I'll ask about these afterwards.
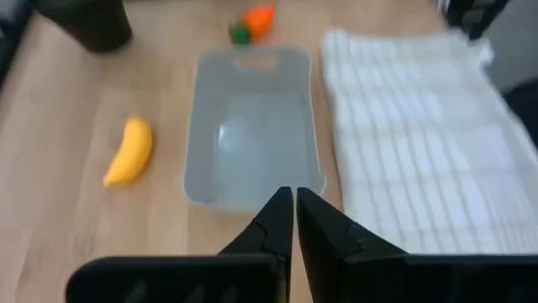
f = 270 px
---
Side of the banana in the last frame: left.
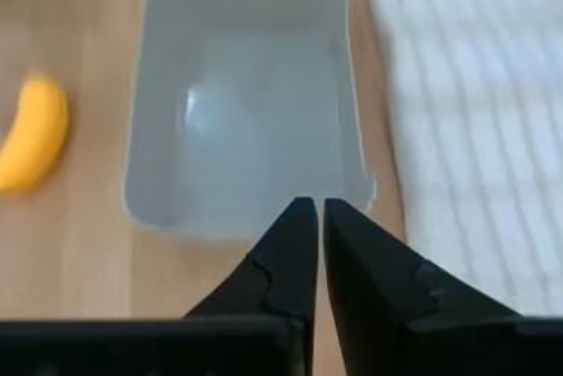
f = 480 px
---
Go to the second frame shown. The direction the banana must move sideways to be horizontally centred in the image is right.
